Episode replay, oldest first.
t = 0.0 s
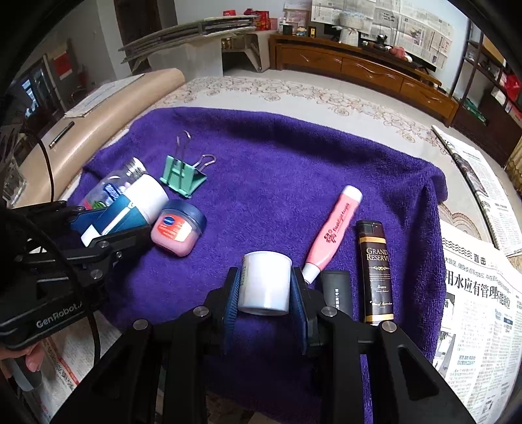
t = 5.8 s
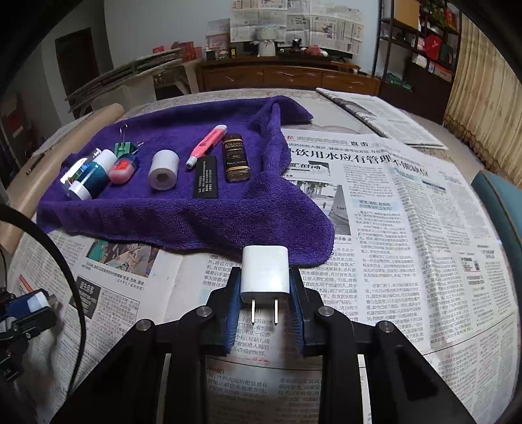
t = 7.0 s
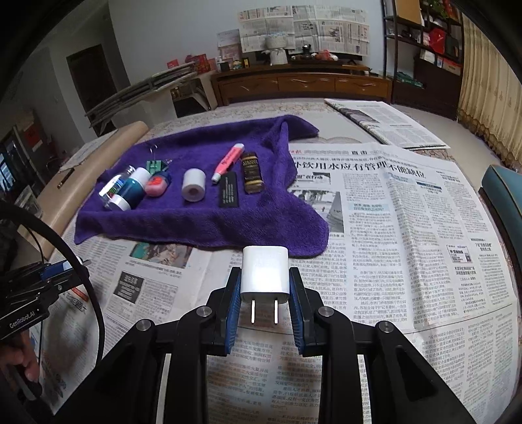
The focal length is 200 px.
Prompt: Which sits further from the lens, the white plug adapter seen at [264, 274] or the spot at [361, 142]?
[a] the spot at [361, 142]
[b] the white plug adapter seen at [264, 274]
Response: a

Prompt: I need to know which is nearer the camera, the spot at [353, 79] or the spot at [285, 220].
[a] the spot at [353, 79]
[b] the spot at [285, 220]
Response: b

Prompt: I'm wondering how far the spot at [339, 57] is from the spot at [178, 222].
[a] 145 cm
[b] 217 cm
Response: b

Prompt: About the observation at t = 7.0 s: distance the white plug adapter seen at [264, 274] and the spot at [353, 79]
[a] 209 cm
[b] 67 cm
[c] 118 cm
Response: a

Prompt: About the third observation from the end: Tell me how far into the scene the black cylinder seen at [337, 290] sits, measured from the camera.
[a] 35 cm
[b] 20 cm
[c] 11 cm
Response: c

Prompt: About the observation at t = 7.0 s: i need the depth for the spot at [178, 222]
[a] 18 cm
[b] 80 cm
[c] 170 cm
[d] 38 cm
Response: a

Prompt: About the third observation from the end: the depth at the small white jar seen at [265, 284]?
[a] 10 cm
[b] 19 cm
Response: a

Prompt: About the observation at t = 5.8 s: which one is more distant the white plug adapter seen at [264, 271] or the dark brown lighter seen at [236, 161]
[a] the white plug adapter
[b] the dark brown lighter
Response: b

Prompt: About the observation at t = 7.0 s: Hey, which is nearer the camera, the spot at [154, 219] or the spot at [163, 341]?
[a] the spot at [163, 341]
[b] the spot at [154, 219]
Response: a

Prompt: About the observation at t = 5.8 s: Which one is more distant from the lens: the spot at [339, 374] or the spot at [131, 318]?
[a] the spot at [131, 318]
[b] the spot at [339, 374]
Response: a

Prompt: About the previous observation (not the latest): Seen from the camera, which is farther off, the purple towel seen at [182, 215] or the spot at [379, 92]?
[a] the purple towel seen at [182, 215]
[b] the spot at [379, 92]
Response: b

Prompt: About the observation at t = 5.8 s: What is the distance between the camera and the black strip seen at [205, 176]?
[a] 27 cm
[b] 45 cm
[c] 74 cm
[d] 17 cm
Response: d

